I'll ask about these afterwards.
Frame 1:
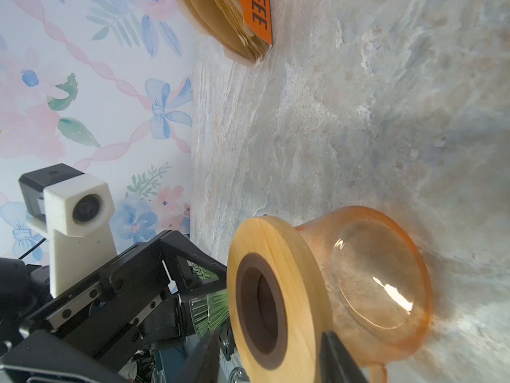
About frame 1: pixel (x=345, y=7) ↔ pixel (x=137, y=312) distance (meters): 0.30
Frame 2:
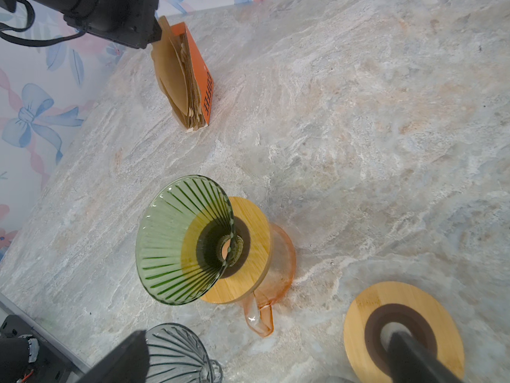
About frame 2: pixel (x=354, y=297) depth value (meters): 0.28
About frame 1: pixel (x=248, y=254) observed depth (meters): 0.16
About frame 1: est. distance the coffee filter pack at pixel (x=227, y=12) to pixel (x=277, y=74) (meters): 0.09
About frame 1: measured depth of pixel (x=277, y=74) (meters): 0.31
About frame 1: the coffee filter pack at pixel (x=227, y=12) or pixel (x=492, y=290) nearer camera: pixel (x=492, y=290)
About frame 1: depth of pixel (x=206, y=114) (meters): 0.56
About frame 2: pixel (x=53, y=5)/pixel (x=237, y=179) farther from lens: pixel (x=237, y=179)
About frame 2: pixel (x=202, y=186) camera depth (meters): 0.22
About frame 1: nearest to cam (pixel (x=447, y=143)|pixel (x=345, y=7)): pixel (x=447, y=143)
